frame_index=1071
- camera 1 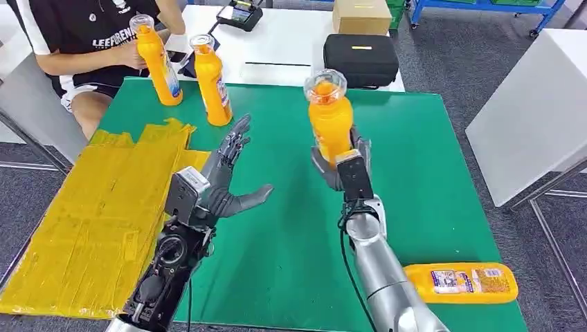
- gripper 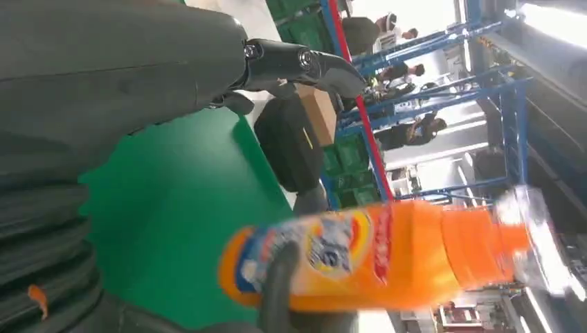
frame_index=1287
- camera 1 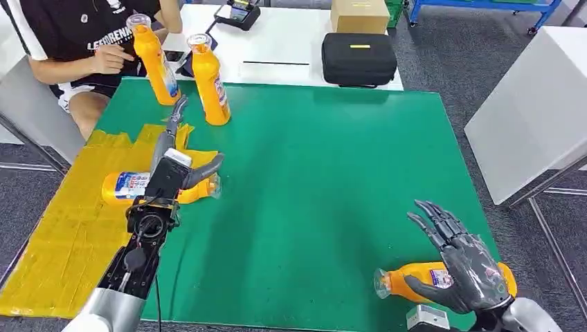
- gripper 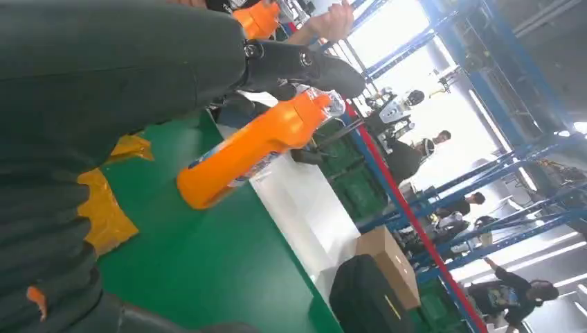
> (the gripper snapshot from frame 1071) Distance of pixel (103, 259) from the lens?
34.0 cm
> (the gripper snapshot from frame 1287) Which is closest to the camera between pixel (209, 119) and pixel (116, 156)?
pixel (116, 156)
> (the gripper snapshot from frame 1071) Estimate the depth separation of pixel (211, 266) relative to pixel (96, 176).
15.0 cm
